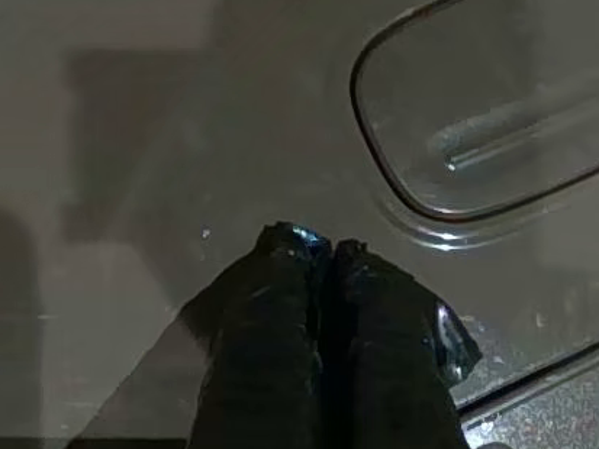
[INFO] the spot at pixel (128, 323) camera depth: 5.5 inches.
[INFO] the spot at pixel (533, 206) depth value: 6.1 inches.
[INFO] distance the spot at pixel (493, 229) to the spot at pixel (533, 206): 0.3 inches.
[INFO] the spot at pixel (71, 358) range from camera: 5.4 inches.
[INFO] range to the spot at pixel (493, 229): 6.0 inches.
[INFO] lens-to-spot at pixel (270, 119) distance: 5.9 inches.
